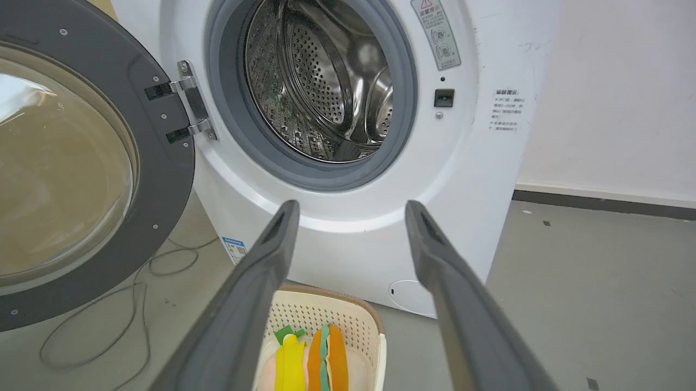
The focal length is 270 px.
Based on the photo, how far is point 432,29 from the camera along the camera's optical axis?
0.29 metres

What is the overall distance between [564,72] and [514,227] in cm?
43.7

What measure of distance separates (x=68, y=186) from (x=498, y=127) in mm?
557

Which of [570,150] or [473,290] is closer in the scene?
[473,290]

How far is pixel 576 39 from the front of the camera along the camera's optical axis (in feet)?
2.02

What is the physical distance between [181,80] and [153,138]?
0.11m

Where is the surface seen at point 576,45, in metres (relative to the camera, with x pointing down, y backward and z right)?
(-0.364, -0.620, 0.561)

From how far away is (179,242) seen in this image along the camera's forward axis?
0.92 meters

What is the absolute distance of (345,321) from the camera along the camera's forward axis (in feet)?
1.69

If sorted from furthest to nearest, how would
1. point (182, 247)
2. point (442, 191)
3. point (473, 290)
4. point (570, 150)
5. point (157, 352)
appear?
point (182, 247) > point (570, 150) > point (157, 352) > point (442, 191) > point (473, 290)

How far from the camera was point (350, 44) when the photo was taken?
2.258 feet

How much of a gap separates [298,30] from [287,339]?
76.1cm

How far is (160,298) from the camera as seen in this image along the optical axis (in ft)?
2.38

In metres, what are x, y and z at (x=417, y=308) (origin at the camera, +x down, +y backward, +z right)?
(0.242, -0.560, 0.150)

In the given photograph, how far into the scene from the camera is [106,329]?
0.66 m

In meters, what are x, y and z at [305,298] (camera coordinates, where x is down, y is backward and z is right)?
(0.205, -0.520, -0.079)

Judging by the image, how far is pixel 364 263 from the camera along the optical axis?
0.53m

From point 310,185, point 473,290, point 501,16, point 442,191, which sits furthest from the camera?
point 310,185

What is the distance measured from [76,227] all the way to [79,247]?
0.109 feet

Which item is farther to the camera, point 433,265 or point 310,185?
point 310,185

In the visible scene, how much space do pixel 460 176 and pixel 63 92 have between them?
0.52m

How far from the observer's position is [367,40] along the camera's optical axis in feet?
2.19

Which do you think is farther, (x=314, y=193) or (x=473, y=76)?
(x=314, y=193)
